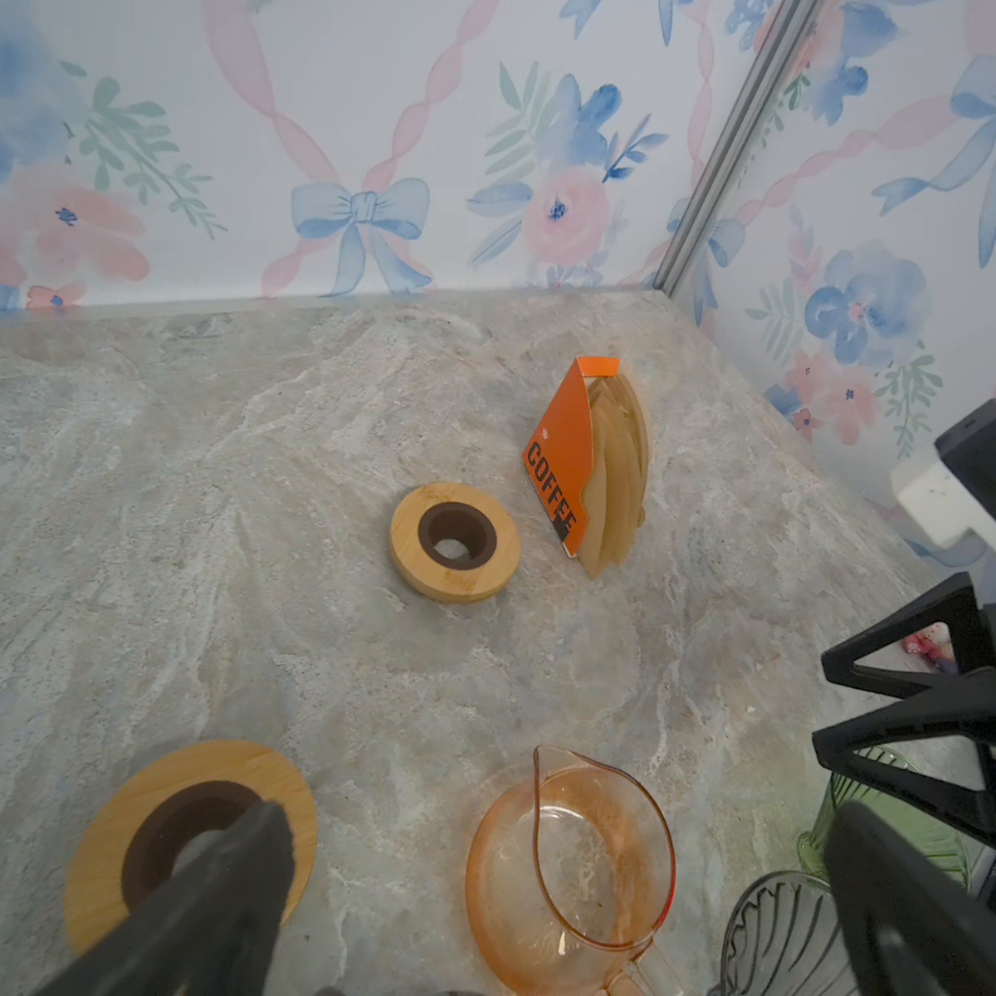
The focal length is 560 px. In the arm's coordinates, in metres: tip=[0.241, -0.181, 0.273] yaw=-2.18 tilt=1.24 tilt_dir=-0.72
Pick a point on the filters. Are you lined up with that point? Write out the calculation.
Filters: pixel (614, 466)
Going straight down, the gripper lands at: (386, 991)
Gap right in the image ~ 0.106 m
Gap up in the image ~ 0.304 m
Image right, in the arm's axes = (cos(yaw), sin(yaw)) = (cos(-2.18), sin(-2.18)) = (-0.572, -0.820)
Image up, in the arm's axes = (-sin(yaw), cos(yaw)) = (0.820, -0.572)
Move = gap right * image right + gap up * image up = 0.106 * (-0.572, -0.820) + 0.304 * (0.820, -0.572) = (0.189, -0.261) m
Goal = tip + move = (0.241, -0.181) + (0.189, -0.261) = (0.430, -0.442) m
Distance to move = sqrt(0.189**2 + (-0.261)**2) = 0.322 m
Lined up (within 0.02 m)? 0.322 >= 0.02, so no
